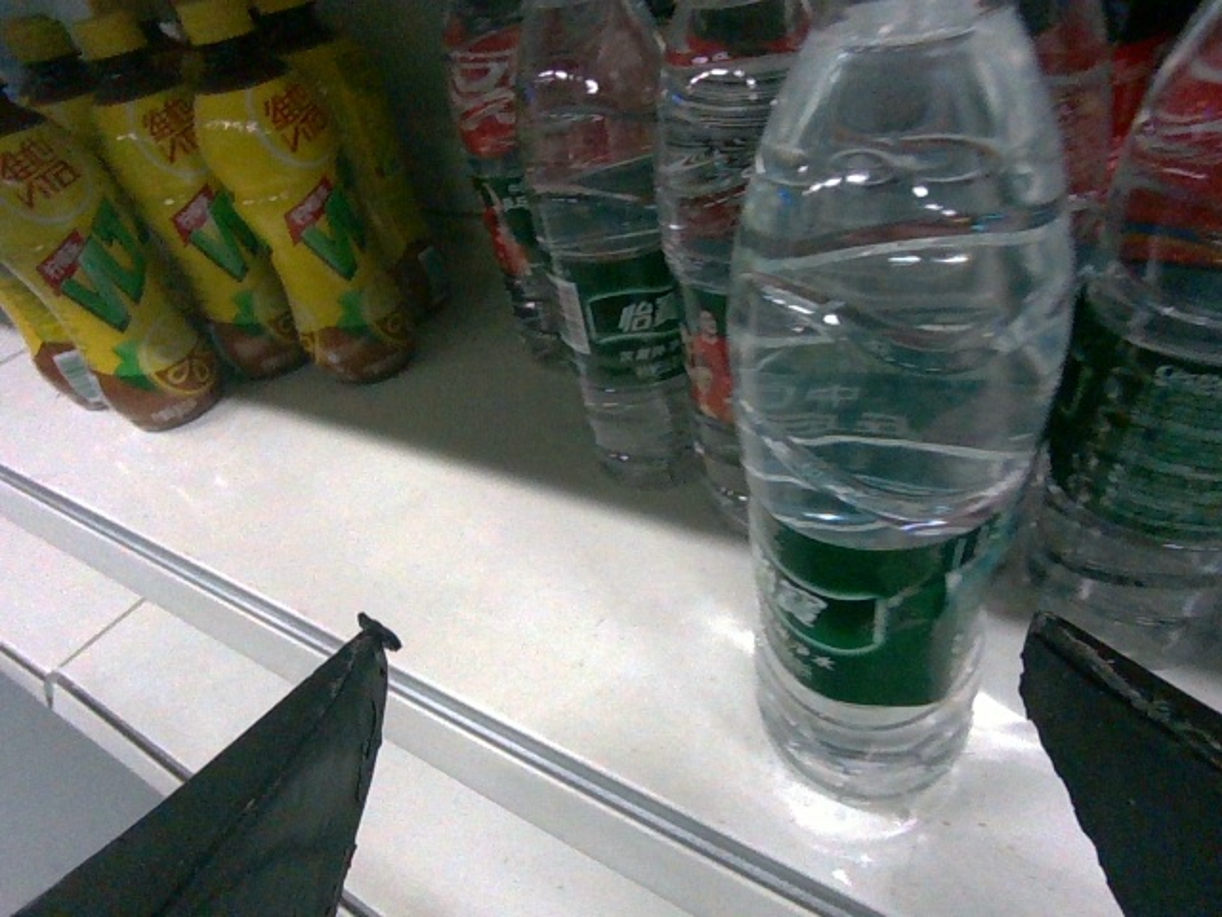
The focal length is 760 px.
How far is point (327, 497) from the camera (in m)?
0.389
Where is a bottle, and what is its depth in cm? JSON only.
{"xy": [902, 291], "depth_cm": 12.3}
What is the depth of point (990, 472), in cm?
13.5
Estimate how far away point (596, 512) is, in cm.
34.8
